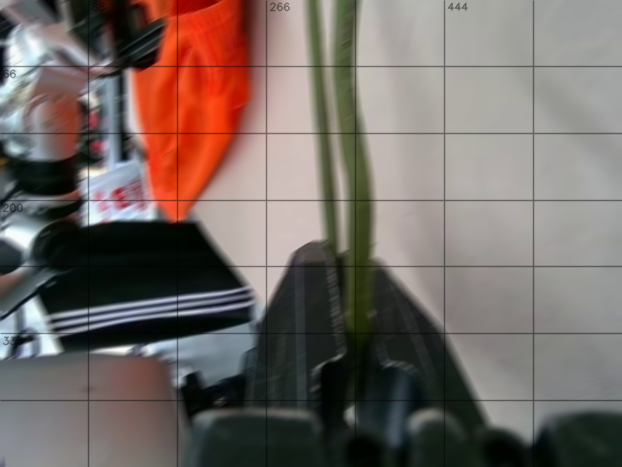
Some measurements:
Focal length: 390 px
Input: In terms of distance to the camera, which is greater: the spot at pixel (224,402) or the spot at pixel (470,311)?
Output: The spot at pixel (224,402).
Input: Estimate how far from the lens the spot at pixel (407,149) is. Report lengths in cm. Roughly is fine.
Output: Approximately 13 cm.
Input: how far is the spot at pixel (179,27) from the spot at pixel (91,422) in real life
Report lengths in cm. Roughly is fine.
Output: Approximately 26 cm.
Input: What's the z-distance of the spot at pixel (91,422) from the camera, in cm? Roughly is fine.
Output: Approximately 26 cm.
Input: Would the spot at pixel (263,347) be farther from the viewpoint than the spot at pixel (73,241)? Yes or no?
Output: No.
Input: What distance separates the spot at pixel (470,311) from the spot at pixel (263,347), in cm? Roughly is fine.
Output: Approximately 7 cm.
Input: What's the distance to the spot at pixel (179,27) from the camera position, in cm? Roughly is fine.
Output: Approximately 20 cm.
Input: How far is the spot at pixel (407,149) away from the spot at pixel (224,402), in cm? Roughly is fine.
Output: Approximately 29 cm.
